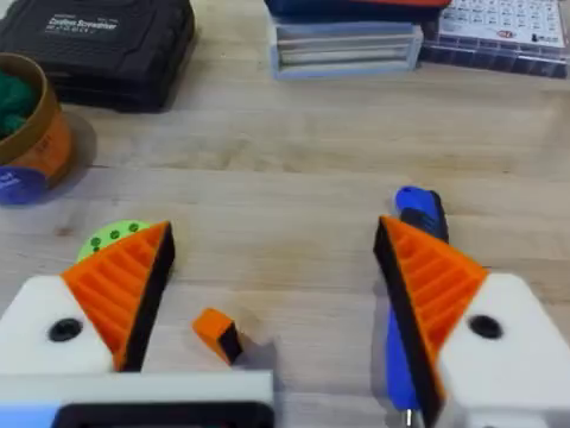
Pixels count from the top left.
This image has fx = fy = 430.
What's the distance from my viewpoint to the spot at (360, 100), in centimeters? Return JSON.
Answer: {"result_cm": 53.3}
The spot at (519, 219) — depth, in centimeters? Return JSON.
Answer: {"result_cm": 45.0}
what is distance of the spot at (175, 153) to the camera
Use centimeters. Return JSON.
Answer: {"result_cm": 49.6}
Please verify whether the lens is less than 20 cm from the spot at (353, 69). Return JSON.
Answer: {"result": false}
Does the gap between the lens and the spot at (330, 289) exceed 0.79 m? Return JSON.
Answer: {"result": false}
